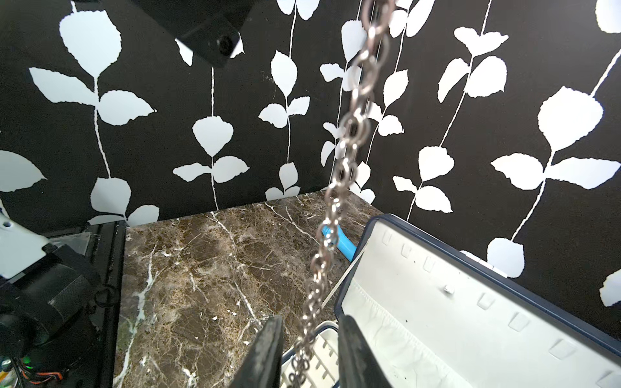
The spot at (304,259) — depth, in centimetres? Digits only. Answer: 50.9
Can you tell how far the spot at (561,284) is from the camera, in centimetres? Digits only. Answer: 43.4
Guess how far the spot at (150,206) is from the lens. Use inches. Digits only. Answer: 22.3
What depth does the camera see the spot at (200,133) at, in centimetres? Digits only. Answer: 55.7
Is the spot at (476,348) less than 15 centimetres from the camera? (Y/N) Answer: N
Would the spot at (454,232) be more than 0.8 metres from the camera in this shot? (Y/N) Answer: N
